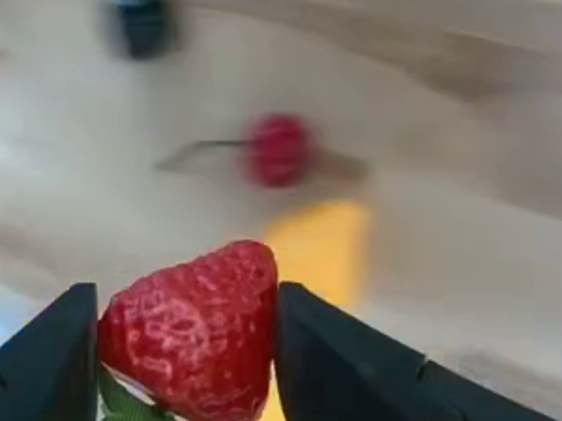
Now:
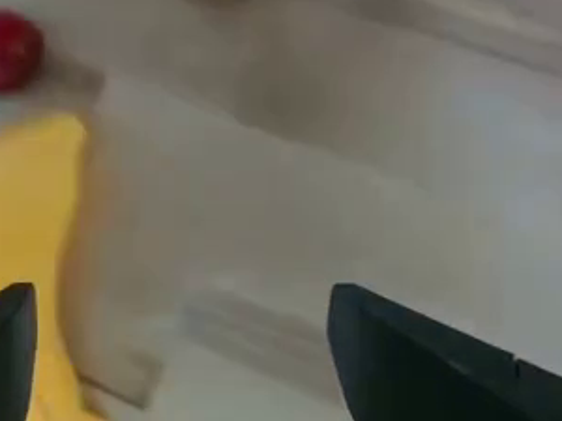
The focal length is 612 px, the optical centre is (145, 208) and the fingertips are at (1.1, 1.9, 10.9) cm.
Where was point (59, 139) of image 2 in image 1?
[329, 224]
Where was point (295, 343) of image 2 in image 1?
[561, 400]
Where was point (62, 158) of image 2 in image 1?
[336, 240]
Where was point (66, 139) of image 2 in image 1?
[337, 224]
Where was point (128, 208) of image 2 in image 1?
[395, 282]
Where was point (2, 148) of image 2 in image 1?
[274, 231]
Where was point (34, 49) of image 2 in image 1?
[303, 146]
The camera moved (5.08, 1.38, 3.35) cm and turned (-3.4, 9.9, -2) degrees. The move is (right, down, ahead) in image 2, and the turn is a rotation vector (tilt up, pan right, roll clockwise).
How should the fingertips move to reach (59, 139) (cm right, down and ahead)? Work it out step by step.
In image 1: (329, 224)
Lens distortion: small
Without the rotation = (329, 224) rotated by (3.4, -9.9, 2) degrees = (218, 192)
Disparity in x = 218 - 59 = 159 px
Pixels from centre = 218 - 145 = 73 px
Depth = (focal length * move right - pixels from centre * move ahead) / disparity = (612 * 5.08 - 73 * 3.35) / 159 = (3108.96 - 244.55) / 159 = 2864.41 / 159 = 18.0 cm
Right of the camera = (x - centre x) * depth / focal length = (59 - 145) * 18.0 / 612 = -2.5 cm
Down from the camera = (y - centre y) * depth / focal length = (139 - 208) * 18.0 / 612 = -2.0 cm
From the fingertips = (right, down, depth) - fingertips = (-2.5, -2.0, 18.0) - (1.1, 1.9, 10.9) = (-3.6, -3.9, 7.1) cm
Between the fingers? no
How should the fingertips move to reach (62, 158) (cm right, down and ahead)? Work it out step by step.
In image 1: (336, 240)
Lens distortion: small
Without the rotation = (336, 240) rotated by (3.4, -9.9, 2) degrees = (224, 208)
Disparity in x = 224 - 62 = 162 px
Pixels from centre = 224 - 145 = 79 px
Depth = (focal length * move right - pixels from centre * move ahead) / disparity = (612 * 5.08 - 79 * 3.35) / 162 = (3108.96 - 264.65) / 162 = 2844.31 / 162 = 17.6 cm
Right of the camera = (x - centre x) * depth / focal length = (62 - 145) * 17.6 / 612 = -2.4 cm
Down from the camera = (y - centre y) * depth / focal length = (158 - 208) * 17.6 / 612 = -1.4 cm
From the fingertips = (right, down, depth) - fingertips = (-2.4, -1.4, 17.6) - (1.1, 1.9, 10.9) = (-3.5, -3.3, 6.7) cm
Between the fingers? no
